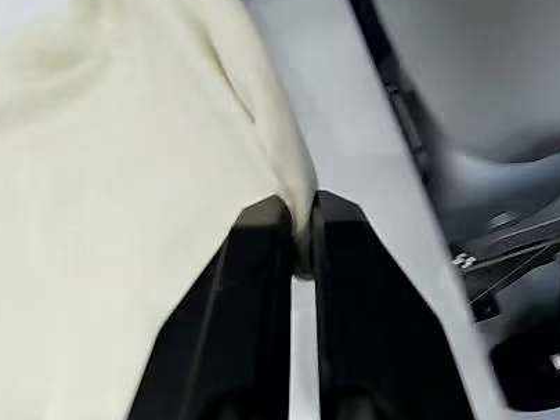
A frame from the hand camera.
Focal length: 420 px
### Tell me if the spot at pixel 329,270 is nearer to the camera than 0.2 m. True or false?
True.

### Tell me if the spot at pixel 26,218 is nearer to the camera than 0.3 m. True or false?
True.

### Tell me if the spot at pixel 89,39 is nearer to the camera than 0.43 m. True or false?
True.

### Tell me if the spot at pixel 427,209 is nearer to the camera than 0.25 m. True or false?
True.

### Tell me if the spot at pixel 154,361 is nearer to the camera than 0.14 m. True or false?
True.

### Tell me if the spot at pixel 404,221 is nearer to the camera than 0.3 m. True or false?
True.

